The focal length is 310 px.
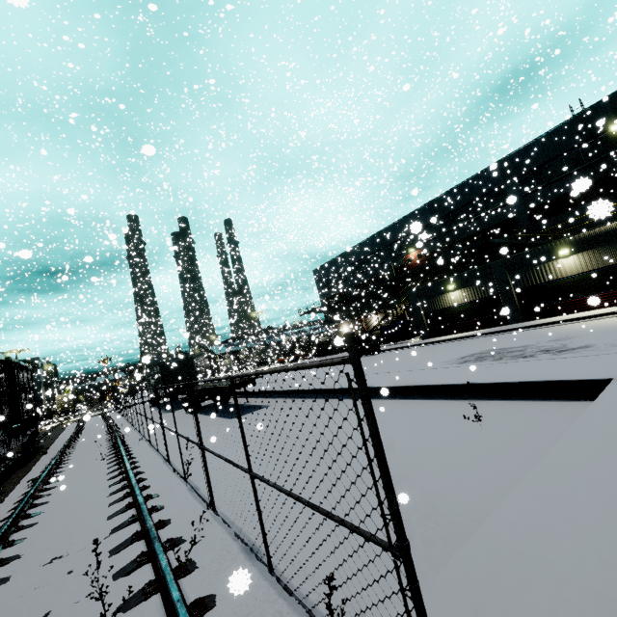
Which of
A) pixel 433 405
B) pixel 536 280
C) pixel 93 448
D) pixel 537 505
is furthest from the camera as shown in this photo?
pixel 536 280

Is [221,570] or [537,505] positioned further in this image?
[221,570]

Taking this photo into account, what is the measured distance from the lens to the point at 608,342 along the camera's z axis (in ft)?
34.9

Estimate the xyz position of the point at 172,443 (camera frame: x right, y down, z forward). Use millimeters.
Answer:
(-4878, 4843, 11031)

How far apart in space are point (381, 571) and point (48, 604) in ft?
12.4

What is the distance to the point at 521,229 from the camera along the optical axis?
87.5ft

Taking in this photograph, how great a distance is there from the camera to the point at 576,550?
2.46 m

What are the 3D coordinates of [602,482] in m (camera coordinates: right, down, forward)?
(3.02, 1.79, 3.17)

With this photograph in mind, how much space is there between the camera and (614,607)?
1969mm

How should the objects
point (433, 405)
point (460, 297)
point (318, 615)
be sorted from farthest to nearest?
point (460, 297), point (433, 405), point (318, 615)

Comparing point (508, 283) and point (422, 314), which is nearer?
point (508, 283)

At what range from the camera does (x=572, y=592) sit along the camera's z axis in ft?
6.97

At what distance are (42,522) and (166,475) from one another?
224 cm

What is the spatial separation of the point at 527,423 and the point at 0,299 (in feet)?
106

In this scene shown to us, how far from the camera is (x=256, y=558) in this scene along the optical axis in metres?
3.45

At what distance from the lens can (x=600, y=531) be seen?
257 centimetres

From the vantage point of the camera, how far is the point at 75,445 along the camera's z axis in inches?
613

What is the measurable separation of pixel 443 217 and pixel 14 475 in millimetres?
39065

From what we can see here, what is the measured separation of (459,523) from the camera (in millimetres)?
3787

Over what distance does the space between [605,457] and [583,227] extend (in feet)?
99.7

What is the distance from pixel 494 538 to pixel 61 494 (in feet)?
31.7

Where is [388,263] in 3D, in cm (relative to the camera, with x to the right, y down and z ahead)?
(1089, -606, 4172)
